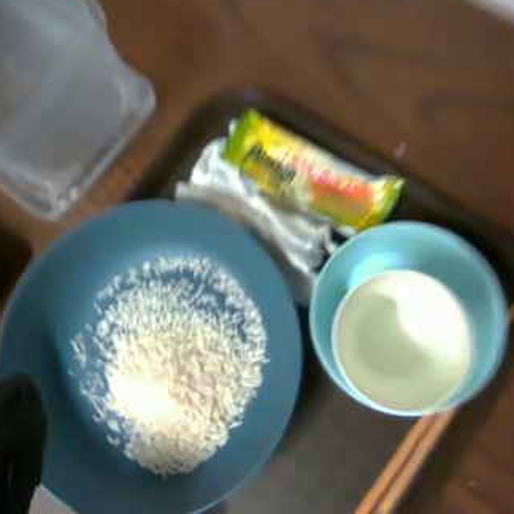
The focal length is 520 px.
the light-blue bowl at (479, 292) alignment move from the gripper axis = 4.6in to the right, then 4.0in down
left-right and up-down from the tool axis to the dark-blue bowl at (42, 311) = 7.0in to the left, then 5.3in down
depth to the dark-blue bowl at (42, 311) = 14.2in
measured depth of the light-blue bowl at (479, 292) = 12.7in
